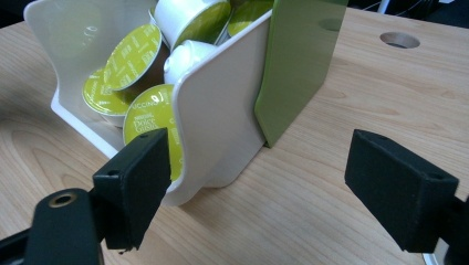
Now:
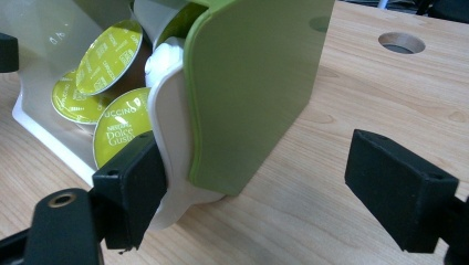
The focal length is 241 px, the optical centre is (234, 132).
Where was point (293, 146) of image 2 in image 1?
[313, 114]
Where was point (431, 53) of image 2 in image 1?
[425, 48]
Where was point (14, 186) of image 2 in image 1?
[82, 140]
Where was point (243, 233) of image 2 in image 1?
[279, 173]
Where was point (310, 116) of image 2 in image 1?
[326, 93]
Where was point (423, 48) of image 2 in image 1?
[418, 44]
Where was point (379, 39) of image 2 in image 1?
[381, 37]
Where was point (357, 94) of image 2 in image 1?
[364, 77]
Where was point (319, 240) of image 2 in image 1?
[340, 178]
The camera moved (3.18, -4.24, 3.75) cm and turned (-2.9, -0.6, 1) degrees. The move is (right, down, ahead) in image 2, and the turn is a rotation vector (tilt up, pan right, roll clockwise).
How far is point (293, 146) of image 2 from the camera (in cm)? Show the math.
In image 1: (313, 114)
Lens distortion: small
With the camera's turn undone = (313, 114) rotated by (2.9, 0.6, -1) degrees = (316, 100)
Parallax in y = 100 - 146 = -46 px
Pixels from centre = 100 - 132 = -32 px
Depth = (focal length * move down - pixels from centre * move ahead) / parallax = (241 * (-4.24) - (-32) * 3.75) / (-46) = (-1021.84 - (-120)) / (-46) = -901.84 / (-46) = 19.6 cm
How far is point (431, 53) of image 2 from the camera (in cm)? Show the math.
In image 1: (425, 48)
Lens distortion: small
With the camera's turn undone = (425, 48) rotated by (2.9, 0.6, -1) degrees = (431, 30)
Parallax in y = 30 - 53 = -23 px
Pixels from centre = 30 - 132 = -102 px
Depth = (focal length * move down - pixels from centre * move ahead) / parallax = (241 * (-4.24) - (-102) * 3.75) / (-23) = (-1021.84 - (-382.5)) / (-23) = -639.34 / (-23) = 27.8 cm
